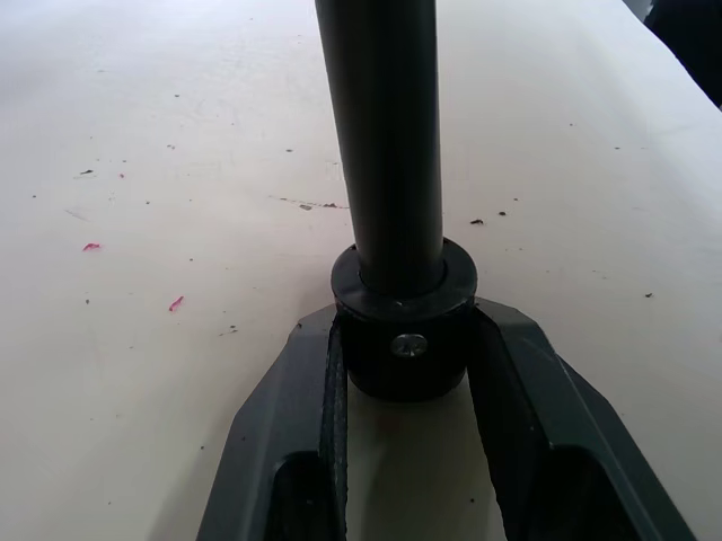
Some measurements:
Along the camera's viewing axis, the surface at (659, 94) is 19.4 cm out.
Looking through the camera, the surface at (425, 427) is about 9.1 cm away.
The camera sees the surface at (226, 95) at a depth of 20.6 cm.
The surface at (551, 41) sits 24.6 cm from the camera.
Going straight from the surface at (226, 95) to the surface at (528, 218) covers 14.9 cm.
